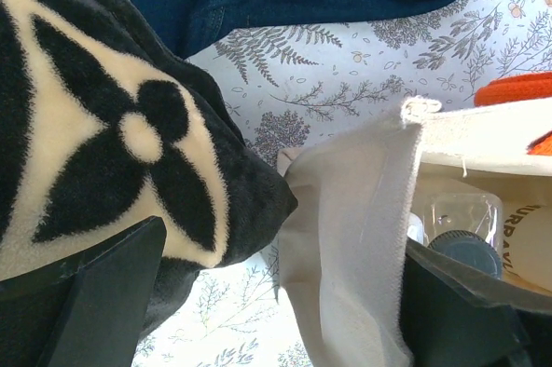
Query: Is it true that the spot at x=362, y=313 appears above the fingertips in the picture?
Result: No.
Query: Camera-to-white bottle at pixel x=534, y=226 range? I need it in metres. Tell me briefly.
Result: Approximately 0.295 m.
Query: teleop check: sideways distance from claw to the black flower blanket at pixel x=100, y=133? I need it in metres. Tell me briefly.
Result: Looks like 0.065 m to the left.
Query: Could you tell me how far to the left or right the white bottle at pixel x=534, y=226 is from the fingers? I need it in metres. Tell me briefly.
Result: From here, 0.223 m to the right.
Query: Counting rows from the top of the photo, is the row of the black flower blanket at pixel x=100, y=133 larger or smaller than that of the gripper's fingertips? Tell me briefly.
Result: The row number is smaller for the black flower blanket at pixel x=100, y=133.
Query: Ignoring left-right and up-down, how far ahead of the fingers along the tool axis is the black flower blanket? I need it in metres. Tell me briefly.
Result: Roughly 0.028 m ahead of the tips.
